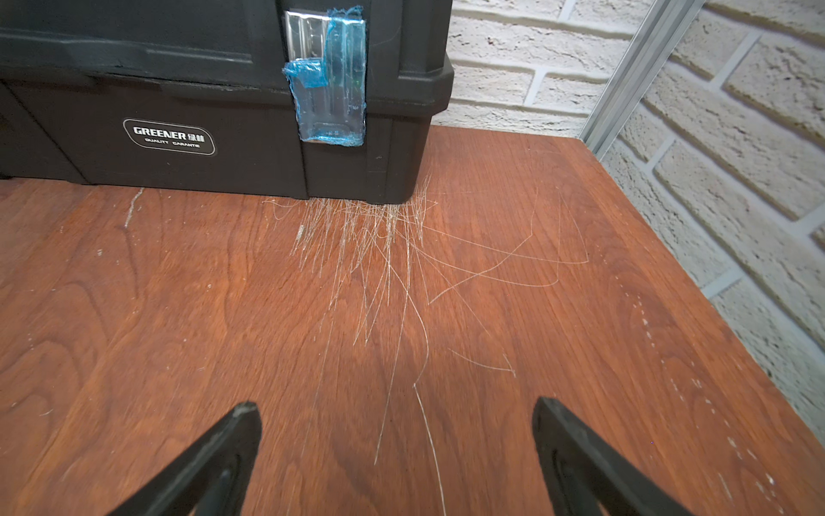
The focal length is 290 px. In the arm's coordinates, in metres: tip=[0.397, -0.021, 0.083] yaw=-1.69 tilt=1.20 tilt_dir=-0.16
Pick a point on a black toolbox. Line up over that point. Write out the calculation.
Black toolbox: pixel (179, 89)
Spot straight below the gripper: (387, 461)
Gap right in the image ≈ -0.145 m
Gap up in the image ≈ 0.164 m
Image right, in the arm's axes = (cos(yaw), sin(yaw)) = (cos(-1.69), sin(-1.69)) = (-0.119, -0.993)
Image up, in the arm's axes = (-sin(yaw), cos(yaw)) = (0.993, -0.119)
Move = gap right · image right + gap up · image up = -0.145 · (-0.119, -0.993) + 0.164 · (0.993, -0.119) = (0.180, 0.124) m
Target = tip + move = (0.397, -0.021) + (0.180, 0.124) = (0.577, 0.103) m
Distance to move = √(0.180² + 0.124²) = 0.219 m
Already lined up (within 0.02 m)? 0.219 ≥ 0.02, so no
